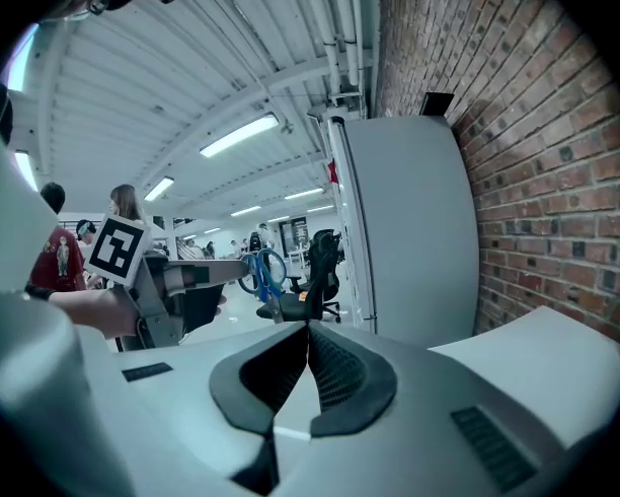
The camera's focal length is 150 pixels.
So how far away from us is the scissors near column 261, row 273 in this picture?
218 mm
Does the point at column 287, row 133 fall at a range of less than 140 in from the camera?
Yes
